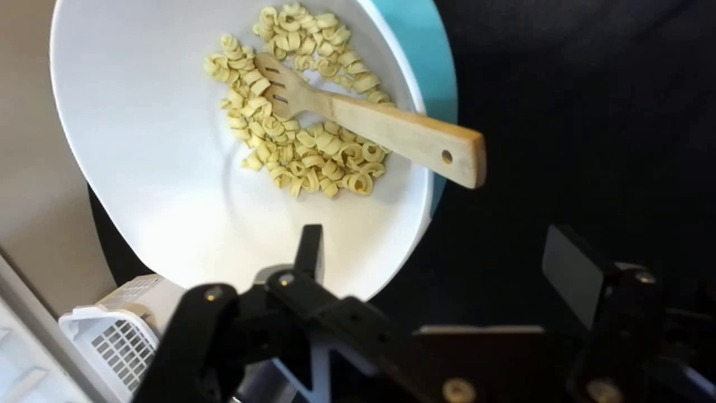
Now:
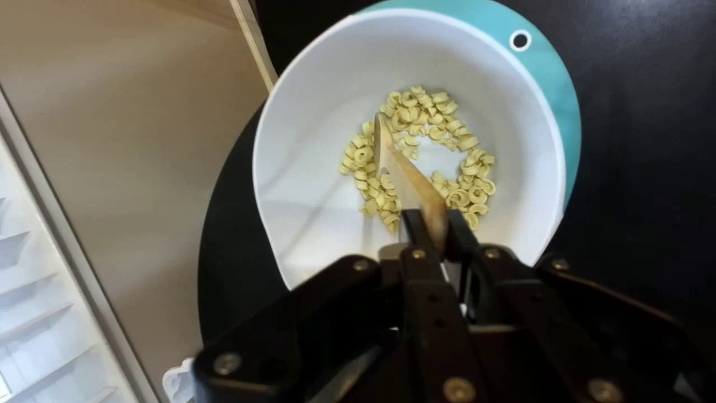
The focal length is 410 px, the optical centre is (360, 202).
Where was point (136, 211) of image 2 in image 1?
[13, 136]
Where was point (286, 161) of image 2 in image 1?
[118, 107]
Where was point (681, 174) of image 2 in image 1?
[614, 139]
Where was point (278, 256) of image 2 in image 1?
[120, 228]
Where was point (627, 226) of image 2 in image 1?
[545, 196]
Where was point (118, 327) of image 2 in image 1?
[8, 268]
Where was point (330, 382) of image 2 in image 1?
on the gripper
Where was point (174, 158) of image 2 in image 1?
hidden
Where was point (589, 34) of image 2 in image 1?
out of view
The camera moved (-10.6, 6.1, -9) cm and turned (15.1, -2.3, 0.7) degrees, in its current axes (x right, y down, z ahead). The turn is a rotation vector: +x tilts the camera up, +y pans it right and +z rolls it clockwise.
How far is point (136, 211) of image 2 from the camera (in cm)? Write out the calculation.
Match in image 1: (13, 136)
Lens distortion: small
With the camera's turn undone = (13, 136) rotated by (-15.1, 2.3, -0.7) degrees = (42, 249)
Parallax in x = 42 - 136 = -94 px
Pixels from centre = 42 - 360 = -318 px
Depth = (focal length · move right - pixels from centre · move ahead) / parallax = (410 · (-10.6) - (-318) · (-9)) / (-94) = (-4346 - 2862) / (-94) = -7208 / (-94) = 76.7 cm
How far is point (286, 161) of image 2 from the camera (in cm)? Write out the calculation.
Match in image 1: (118, 107)
Lens distortion: small
With the camera's turn undone = (118, 107) rotated by (-15.1, 2.3, -0.7) degrees = (145, 220)
Parallax in x = 145 - 286 = -141 px
Pixels from centre = 145 - 360 = -215 px
Depth = (focal length · move right - pixels from centre · move ahead) / parallax = (410 · (-10.6) - (-215) · (-9)) / (-141) = (-4346 - 1935) / (-141) = -6281 / (-141) = 44.5 cm
